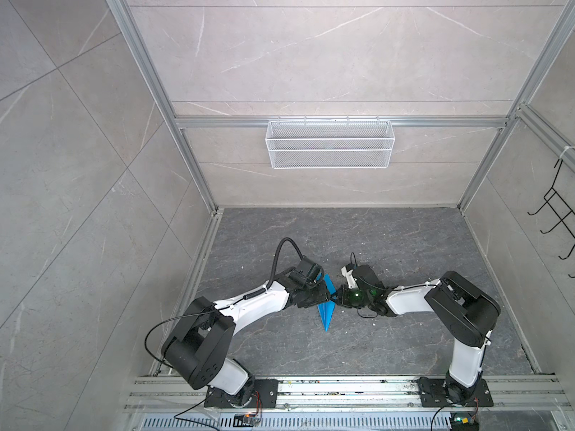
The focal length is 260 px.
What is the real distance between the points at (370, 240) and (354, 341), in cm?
42.3
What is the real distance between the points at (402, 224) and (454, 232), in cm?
22.4
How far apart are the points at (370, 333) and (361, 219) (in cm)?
50.9
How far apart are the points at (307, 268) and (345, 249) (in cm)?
40.4
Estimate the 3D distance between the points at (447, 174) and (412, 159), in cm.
18.5
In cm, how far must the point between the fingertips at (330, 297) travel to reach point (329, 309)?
4.2
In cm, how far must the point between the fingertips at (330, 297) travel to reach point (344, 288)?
11.0
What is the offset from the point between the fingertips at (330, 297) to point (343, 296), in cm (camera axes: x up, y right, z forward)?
3.2, 4.0, -9.9
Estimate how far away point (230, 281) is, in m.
0.986
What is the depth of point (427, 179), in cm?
116.1
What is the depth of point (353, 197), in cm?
123.3
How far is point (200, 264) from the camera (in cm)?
105.7
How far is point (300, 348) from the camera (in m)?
0.833
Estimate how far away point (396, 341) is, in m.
0.846
